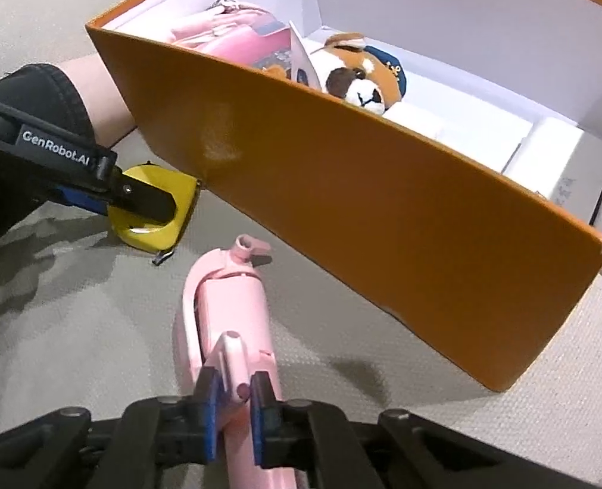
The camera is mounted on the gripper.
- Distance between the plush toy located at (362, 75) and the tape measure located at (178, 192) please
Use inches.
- About 5.3 inches
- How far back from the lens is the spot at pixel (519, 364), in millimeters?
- About 158 millimeters
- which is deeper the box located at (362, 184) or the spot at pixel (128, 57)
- The spot at pixel (128, 57)
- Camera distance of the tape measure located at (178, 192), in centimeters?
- About 27.5 centimeters
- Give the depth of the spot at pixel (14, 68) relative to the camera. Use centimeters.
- About 34.2 centimeters
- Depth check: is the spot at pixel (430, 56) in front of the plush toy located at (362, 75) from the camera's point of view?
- No
